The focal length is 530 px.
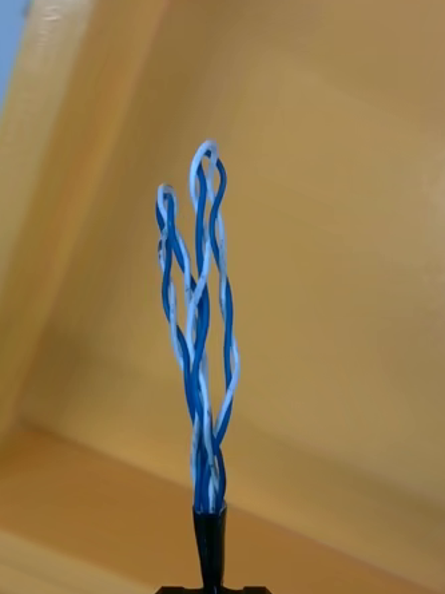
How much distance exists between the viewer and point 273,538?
256 millimetres

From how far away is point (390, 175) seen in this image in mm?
217

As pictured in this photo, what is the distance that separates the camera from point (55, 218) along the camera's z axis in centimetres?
21.1

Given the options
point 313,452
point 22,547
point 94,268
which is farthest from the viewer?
point 313,452

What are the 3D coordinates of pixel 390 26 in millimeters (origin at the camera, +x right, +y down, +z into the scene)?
(62, -99, 203)

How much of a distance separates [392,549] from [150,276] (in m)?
0.189

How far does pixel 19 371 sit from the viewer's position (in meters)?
0.237

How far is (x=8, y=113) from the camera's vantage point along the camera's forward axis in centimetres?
15.8

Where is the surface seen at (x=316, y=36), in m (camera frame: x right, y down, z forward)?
(0.035, -0.096, 0.205)

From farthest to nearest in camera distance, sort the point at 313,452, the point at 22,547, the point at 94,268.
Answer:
the point at 313,452
the point at 94,268
the point at 22,547

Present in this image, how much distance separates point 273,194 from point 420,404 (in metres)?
0.118

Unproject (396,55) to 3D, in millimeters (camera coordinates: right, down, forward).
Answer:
(65, -90, 206)

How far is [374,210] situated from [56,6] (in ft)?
0.446

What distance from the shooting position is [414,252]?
225mm

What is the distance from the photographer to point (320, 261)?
0.227 m

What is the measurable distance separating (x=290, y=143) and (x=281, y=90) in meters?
0.020

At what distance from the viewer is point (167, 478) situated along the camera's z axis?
25.9 cm

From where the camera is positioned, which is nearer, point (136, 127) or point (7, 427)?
point (136, 127)

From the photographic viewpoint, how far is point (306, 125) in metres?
0.213

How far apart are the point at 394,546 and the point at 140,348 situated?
169 mm

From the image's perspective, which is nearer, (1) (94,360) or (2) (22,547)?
(2) (22,547)

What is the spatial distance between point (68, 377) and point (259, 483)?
10.7cm
